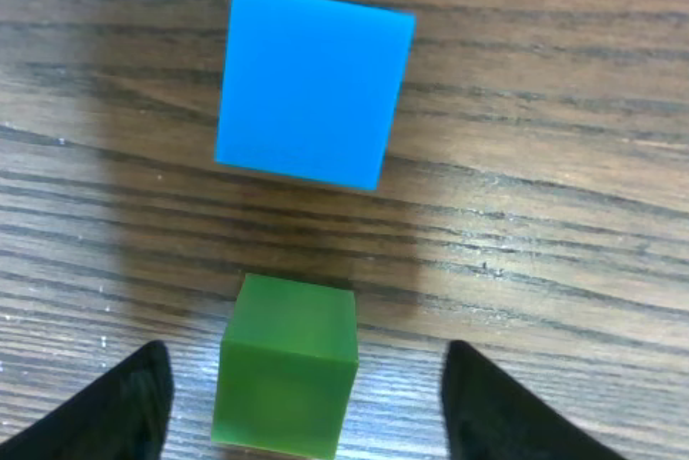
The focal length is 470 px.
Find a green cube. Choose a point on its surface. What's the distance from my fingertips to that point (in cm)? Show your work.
Where the fingertips would meet: pixel (301, 367), depth ≈ 9.9 cm
Green cube: pixel (288, 347), depth ≈ 8.8 cm
Ahead = object depth − fingertip depth = 8.8 − 9.9 = -1.1 cm
Right of the fingertips ≈ -0.2 cm
Down from the fingertips ≈ -0.7 cm
Total distance = √(ahead² + right² + down²) = √((-1.1)² + (-0.2)² + (-0.7)²) = 1.3 cm
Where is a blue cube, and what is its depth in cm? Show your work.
Position in the image: (317, 49)
Edges: (225, 72), (395, 103)
Size in the image = √((395 − 225)² + (103 − 72)²) = 173 px
Actual size ≈ 2.6 cm
Depth = focal length × actual size / size in the image = 470 × 2.6 / 173 = 7.1 cm
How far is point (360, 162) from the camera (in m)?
0.07
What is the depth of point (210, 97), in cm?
9.6
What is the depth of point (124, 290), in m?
0.11
